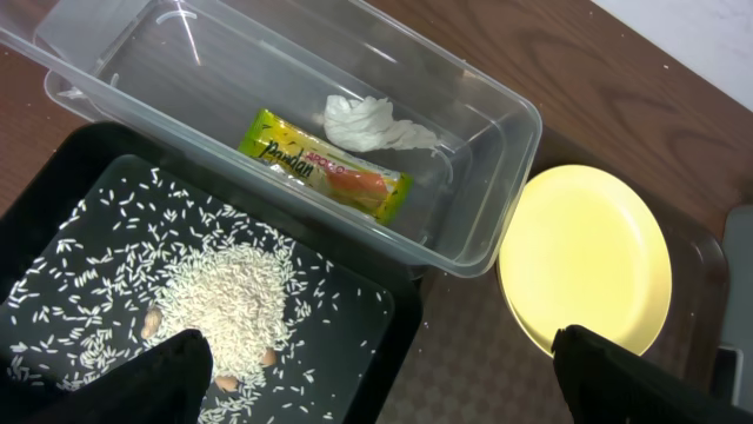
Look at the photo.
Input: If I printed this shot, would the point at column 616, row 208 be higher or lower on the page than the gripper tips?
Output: Higher
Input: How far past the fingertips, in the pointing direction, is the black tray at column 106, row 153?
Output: 19.9 cm
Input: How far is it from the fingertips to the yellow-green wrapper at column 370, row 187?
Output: 22.1 cm
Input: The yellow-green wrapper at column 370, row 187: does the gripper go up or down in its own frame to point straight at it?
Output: Down
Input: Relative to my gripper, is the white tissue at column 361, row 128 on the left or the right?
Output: Left
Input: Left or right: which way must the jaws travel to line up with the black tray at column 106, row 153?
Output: Left
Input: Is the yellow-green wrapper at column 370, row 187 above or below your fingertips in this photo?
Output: Above
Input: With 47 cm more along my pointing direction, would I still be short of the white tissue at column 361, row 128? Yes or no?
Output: No
